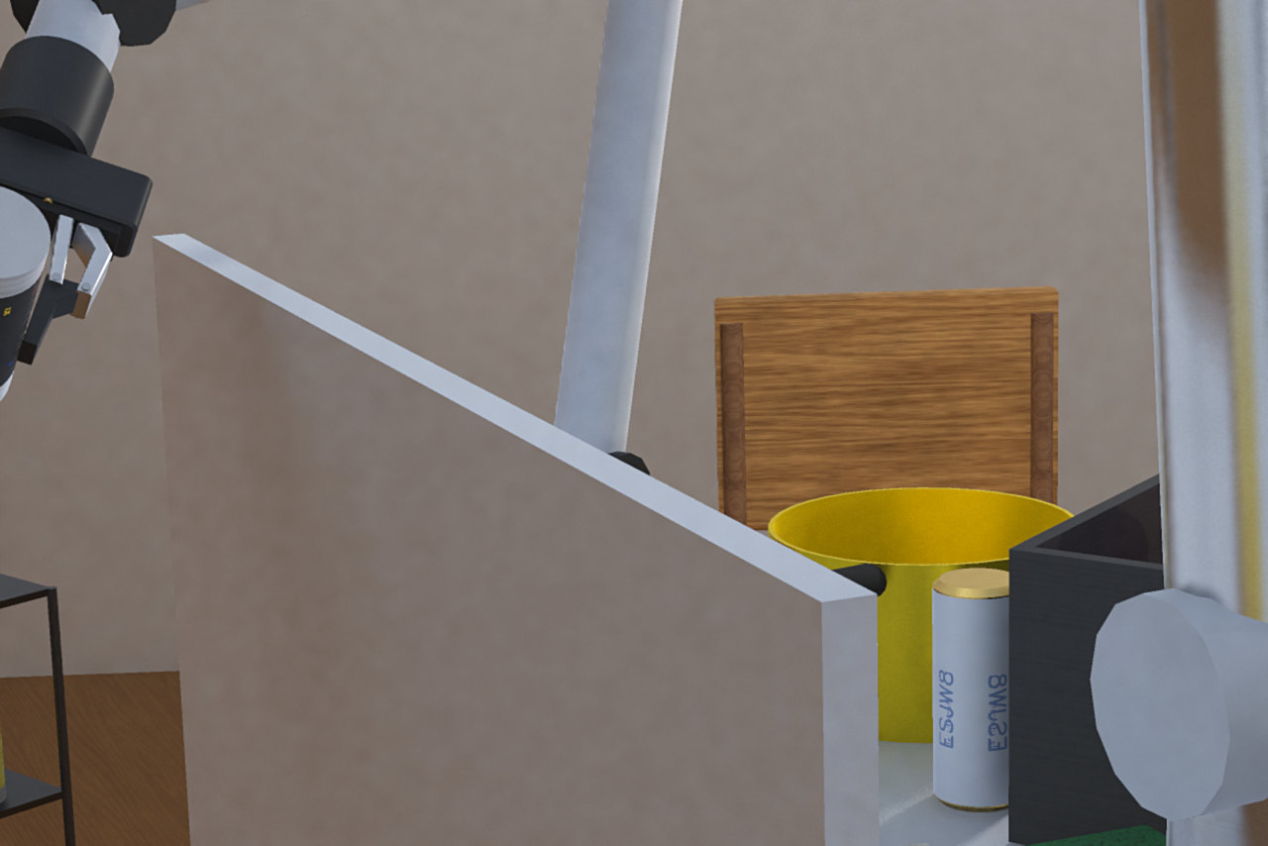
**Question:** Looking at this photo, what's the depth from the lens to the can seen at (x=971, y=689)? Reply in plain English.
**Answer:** I'd estimate 1.64 m.

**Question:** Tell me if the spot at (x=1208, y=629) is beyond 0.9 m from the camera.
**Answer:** Yes

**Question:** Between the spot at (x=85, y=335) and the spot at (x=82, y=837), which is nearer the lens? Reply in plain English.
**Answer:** The spot at (x=82, y=837) sits closer.

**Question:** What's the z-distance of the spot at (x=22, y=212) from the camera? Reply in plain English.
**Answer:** 1.33 m.

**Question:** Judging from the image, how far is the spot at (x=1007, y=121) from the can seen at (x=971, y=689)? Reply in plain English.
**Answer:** ~3.25 m

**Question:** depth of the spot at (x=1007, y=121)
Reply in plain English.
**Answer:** It's about 4.79 m away.

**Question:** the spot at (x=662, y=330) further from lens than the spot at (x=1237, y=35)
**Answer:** Yes

